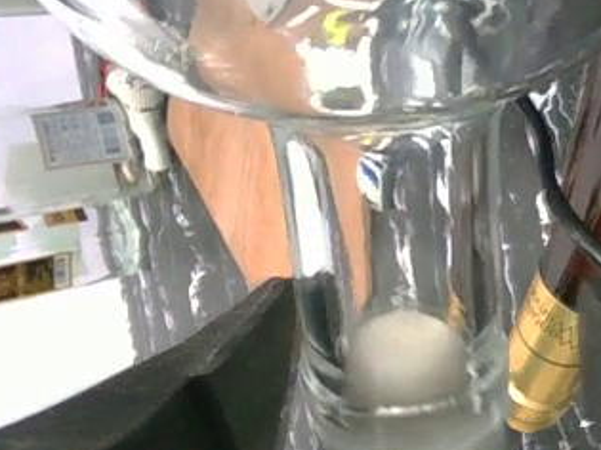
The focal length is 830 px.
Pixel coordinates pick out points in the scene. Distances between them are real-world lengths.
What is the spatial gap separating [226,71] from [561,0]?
0.042 metres

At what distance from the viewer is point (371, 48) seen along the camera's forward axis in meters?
0.098

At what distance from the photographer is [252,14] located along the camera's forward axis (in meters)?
0.097

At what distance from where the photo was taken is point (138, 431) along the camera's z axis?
8.2 cm

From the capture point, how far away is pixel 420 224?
0.402ft

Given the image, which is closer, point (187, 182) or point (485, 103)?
point (485, 103)

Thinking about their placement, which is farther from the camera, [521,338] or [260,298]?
[521,338]

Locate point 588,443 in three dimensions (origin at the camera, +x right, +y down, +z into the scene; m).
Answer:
(0.111, 0.085, 0.310)

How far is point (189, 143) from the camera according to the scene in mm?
617

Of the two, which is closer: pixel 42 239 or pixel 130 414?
pixel 130 414

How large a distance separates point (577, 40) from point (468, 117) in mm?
17

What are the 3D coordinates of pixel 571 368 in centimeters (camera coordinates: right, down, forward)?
(8.3, 4.4, 24.6)

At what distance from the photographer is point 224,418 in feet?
0.335

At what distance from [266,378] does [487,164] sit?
0.150 ft

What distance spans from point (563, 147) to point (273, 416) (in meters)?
0.195

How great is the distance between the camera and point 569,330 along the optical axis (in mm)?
235

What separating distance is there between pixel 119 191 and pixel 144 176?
0.032 m

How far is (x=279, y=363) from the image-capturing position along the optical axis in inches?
5.25

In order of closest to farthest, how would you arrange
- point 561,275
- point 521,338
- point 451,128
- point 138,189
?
1. point 451,128
2. point 561,275
3. point 521,338
4. point 138,189

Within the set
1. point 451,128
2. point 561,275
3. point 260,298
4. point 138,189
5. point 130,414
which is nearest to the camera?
point 130,414

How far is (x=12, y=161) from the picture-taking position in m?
0.705

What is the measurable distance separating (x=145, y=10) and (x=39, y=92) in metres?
0.904

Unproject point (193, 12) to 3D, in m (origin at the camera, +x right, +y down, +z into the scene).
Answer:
(-0.012, -0.025, 0.099)
